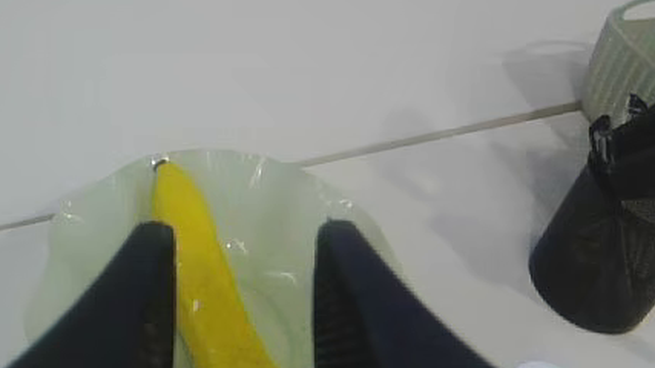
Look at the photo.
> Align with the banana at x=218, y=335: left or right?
Left.
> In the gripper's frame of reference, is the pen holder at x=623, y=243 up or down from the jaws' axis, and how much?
Down: 7.3 in.
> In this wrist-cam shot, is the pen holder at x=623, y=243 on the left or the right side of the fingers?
Right.
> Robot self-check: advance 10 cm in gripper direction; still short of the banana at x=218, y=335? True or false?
True.
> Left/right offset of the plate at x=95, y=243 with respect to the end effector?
Left: 3.5 in.
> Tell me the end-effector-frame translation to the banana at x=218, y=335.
Left: 0.5 in; down: 8.3 in; forward: 9.4 in.
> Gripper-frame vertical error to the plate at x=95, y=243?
Down: 7.2 in.
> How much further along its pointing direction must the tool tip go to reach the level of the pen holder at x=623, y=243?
11.6 in.
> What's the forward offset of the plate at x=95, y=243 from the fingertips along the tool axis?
11.3 in.
